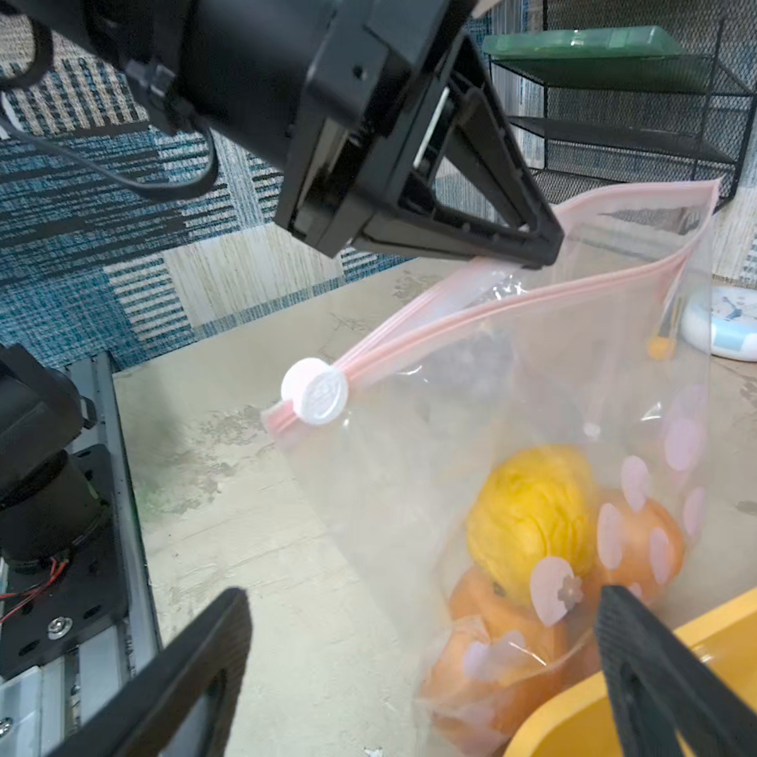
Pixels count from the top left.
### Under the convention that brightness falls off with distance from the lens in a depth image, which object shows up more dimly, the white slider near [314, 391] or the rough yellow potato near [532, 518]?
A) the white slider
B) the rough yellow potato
B)

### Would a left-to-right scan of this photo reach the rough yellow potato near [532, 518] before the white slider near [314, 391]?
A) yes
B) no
B)

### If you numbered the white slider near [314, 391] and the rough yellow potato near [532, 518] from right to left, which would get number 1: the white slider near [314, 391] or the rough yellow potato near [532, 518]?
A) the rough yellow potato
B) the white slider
A)

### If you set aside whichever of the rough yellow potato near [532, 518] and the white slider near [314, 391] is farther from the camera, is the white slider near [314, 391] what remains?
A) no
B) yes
B)

